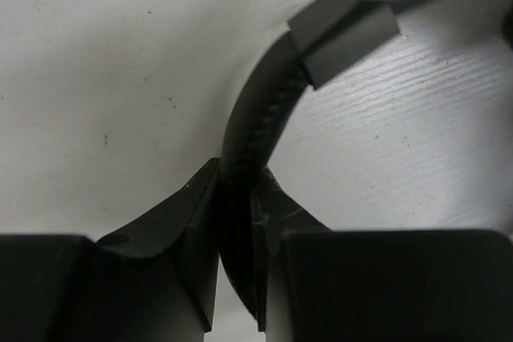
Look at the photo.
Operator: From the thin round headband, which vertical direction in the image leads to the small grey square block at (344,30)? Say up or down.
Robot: Up
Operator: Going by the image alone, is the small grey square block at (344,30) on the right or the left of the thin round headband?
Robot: Right
